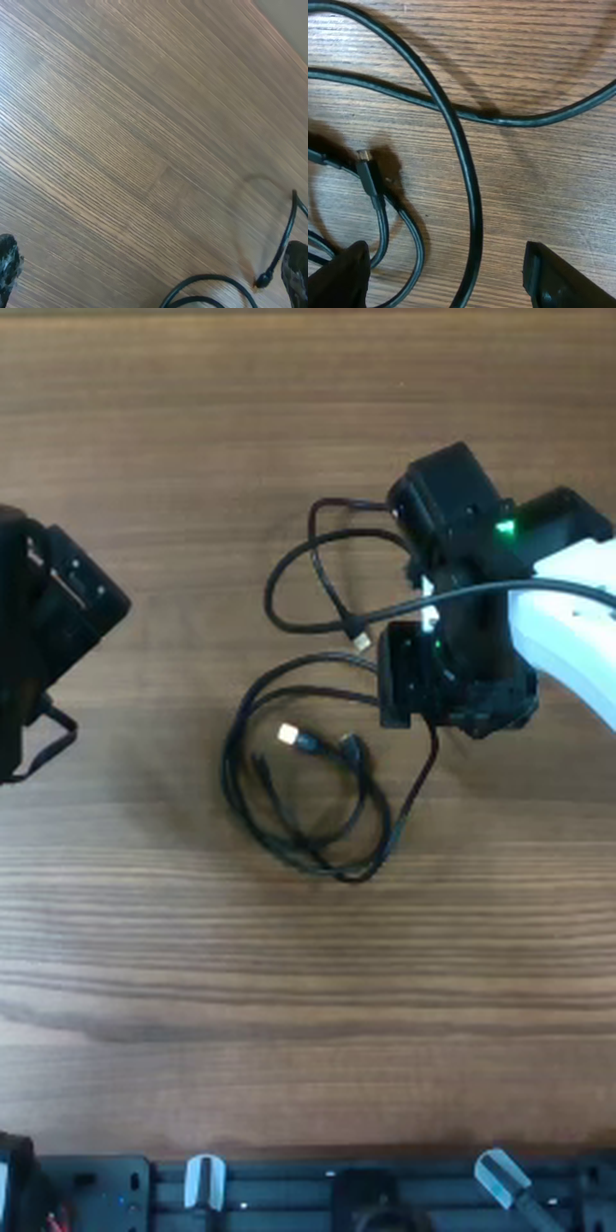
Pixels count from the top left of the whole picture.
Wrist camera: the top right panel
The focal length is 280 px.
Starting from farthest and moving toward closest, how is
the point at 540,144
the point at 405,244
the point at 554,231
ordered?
the point at 405,244, the point at 554,231, the point at 540,144

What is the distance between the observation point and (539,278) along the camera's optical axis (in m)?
0.085

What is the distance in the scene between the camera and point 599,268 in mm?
169

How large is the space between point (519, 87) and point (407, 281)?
149 millimetres

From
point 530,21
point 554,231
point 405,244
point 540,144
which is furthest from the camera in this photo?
point 405,244

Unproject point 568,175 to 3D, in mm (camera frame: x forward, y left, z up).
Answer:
(148, -56, -11)

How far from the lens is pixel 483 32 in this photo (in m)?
0.125

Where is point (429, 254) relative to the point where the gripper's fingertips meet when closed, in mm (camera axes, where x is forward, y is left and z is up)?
(90, 17, -33)

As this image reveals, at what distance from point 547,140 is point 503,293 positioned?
0.114 m

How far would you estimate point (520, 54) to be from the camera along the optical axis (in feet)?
0.418

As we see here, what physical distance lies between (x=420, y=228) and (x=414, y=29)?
117 millimetres

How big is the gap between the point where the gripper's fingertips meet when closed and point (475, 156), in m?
0.066

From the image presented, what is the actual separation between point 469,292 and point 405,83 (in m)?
0.101

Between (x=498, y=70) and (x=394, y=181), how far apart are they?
87 millimetres

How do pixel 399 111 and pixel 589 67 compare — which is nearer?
pixel 589 67

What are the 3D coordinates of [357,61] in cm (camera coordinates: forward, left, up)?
(13.9, 5.3, 4.7)

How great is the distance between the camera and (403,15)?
0.416 ft

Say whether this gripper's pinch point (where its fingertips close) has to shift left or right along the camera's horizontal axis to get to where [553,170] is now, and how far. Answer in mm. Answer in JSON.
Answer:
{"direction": "right", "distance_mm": 52}

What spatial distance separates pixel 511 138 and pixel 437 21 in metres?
0.067

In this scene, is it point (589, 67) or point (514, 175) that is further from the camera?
point (514, 175)

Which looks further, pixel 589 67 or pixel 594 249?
pixel 594 249

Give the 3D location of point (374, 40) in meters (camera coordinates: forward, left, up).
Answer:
(0.133, 0.043, 0.055)

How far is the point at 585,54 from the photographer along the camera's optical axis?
0.406ft

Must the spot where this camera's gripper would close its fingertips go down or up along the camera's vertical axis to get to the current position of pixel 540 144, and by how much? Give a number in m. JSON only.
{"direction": "up", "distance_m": 0.039}

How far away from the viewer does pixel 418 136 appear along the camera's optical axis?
15.1 centimetres

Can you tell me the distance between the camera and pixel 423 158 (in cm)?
15.6

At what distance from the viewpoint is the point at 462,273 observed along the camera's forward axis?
0.188 metres
